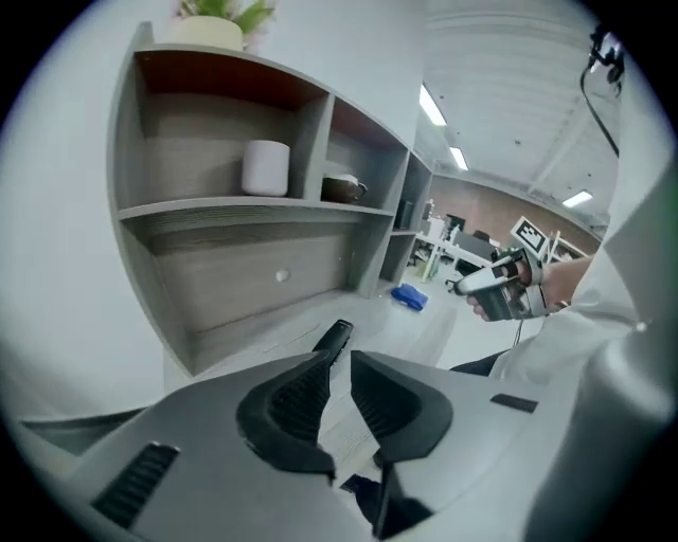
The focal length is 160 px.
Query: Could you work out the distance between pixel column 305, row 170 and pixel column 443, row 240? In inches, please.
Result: Approximately 112.0 in.
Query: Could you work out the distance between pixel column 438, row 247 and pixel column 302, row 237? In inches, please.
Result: Approximately 108.8 in.
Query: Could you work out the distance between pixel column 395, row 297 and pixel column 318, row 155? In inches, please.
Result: Approximately 24.0 in.
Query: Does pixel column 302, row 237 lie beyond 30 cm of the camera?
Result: yep
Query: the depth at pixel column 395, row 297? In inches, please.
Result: It's roughly 26.7 in from the lens.
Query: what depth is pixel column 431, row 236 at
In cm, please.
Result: Somewhere near 256.3 cm.
